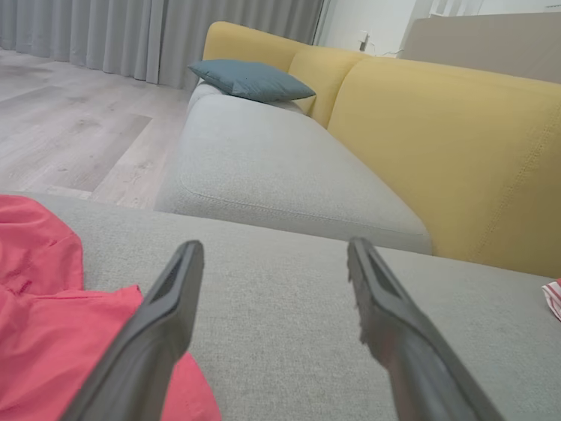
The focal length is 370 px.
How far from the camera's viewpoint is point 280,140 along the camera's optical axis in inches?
39.85

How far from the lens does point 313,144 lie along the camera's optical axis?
3.590 ft

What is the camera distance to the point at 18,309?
0.744 feet

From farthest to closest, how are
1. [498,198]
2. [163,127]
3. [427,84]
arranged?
[163,127] → [427,84] → [498,198]

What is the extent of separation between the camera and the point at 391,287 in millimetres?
85

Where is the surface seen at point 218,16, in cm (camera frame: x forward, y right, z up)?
(336.1, -56.7, 178.0)

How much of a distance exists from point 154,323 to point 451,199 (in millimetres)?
827

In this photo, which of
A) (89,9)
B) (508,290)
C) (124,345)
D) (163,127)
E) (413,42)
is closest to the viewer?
(124,345)

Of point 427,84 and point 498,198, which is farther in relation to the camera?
point 427,84

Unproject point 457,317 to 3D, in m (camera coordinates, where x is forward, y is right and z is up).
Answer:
(0.393, 0.191, -0.115)

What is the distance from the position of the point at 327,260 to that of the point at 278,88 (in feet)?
4.711

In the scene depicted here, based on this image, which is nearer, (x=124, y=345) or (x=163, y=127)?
(x=124, y=345)

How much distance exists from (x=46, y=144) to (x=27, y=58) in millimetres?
2229

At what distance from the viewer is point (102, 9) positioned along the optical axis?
10.446 feet

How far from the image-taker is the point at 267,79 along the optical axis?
1.738 metres

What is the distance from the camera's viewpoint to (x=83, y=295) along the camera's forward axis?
10.81 inches

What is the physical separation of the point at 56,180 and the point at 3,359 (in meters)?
1.222

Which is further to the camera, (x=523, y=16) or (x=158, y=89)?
(x=158, y=89)

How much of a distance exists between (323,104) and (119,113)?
1253 millimetres

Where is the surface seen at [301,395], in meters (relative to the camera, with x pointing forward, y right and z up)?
(0.256, 0.015, -0.131)

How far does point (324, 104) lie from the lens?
178.3 cm

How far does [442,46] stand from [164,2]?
2691 mm

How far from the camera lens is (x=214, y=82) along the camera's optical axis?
1.746 meters
